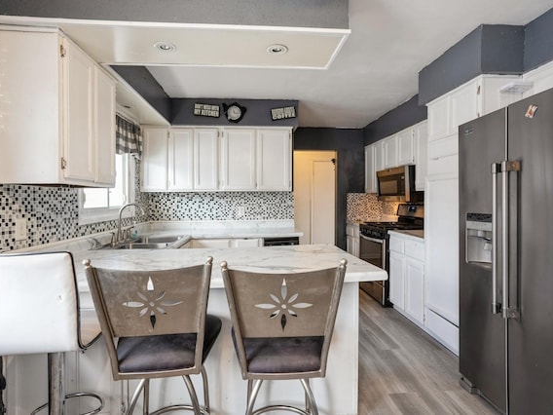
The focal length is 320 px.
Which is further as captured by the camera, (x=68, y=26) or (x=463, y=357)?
(x=463, y=357)

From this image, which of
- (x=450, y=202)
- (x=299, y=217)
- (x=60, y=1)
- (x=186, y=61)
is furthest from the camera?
(x=299, y=217)

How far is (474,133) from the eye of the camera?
6.50 ft

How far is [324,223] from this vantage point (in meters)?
5.70

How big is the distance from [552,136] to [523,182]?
0.83ft

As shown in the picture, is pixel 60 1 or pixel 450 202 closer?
pixel 60 1

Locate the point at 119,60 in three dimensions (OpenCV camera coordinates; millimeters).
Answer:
(-1001, -932, 2012)

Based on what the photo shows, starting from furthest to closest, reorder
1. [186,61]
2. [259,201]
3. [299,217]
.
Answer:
[299,217] > [259,201] > [186,61]

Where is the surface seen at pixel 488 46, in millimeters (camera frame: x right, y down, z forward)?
(1526, -1162, 2306)

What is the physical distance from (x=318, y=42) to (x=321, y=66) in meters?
0.34

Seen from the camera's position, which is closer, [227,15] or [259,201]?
[227,15]

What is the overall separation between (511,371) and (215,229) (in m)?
3.32

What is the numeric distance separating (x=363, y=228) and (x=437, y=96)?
2.00 m

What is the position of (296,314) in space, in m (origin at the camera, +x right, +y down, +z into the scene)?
(0.07, 0.39, 1.15)

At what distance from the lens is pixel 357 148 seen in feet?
17.5

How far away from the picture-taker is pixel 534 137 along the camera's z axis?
1.55m

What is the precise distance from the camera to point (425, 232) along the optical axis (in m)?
3.01

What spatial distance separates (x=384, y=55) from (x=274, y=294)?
7.91 ft

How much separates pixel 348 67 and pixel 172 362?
275cm

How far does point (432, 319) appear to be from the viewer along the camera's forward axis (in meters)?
2.92

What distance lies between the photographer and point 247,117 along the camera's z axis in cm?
400

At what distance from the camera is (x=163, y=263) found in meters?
1.66

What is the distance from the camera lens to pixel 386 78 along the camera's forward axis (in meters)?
3.21
